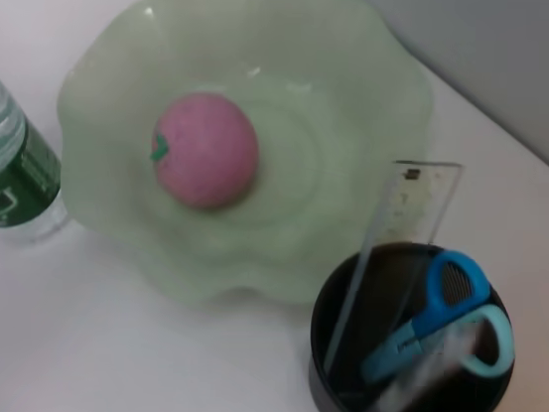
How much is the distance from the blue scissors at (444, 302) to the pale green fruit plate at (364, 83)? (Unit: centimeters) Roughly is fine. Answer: About 17 cm.
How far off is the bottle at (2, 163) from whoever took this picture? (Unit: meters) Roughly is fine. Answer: About 0.30 m.
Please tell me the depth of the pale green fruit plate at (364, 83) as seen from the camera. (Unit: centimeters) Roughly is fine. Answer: About 38 cm.
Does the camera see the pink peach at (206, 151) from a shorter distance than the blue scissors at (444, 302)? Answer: No.
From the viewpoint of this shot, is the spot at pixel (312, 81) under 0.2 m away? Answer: No.
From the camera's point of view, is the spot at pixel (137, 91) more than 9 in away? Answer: Yes.
